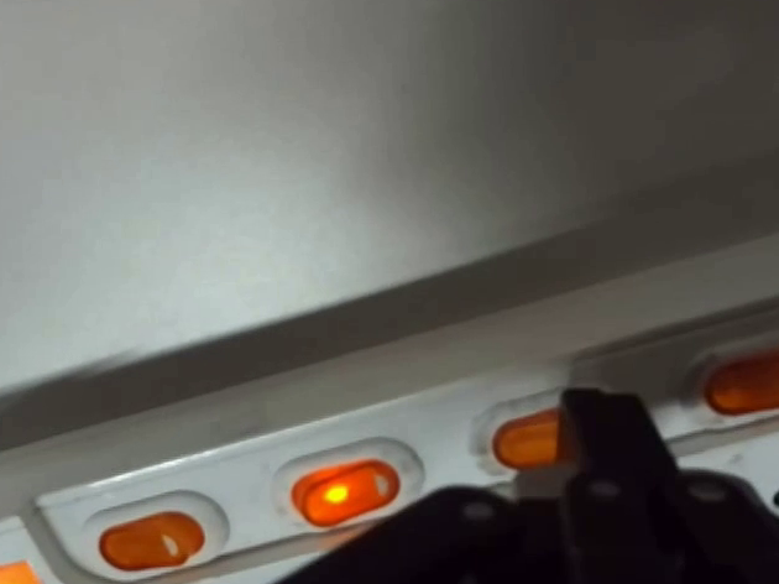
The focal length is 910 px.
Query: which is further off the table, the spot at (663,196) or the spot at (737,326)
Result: spot at (737,326)
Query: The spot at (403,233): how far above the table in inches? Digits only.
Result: 0
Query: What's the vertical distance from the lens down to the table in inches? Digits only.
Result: 7
